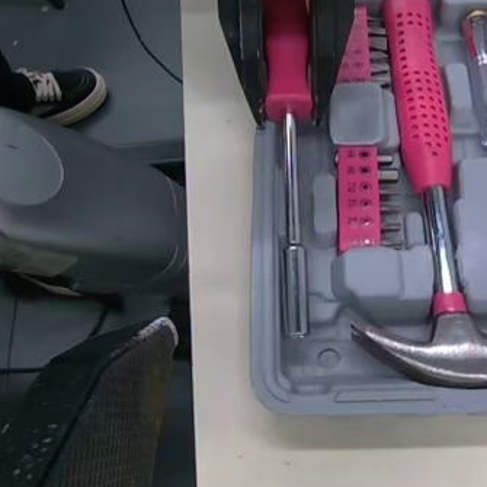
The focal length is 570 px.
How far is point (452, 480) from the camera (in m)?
0.207
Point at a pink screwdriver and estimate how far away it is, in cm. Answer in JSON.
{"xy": [284, 5], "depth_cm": 21.6}
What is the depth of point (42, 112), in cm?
103.1
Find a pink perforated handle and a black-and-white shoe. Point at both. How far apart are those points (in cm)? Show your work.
Pink perforated handle: pixel (422, 118), depth ≈ 23.2 cm
Black-and-white shoe: pixel (70, 93), depth ≈ 104.4 cm
Difference across the image ≈ 59.8 cm
Depth difference = 104.4 − 23.2 = 81.2 cm
Total distance = √(difference across the image² + depth difference²) = √(59.8² + 81.2²) = 100.8 cm
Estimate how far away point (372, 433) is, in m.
0.212
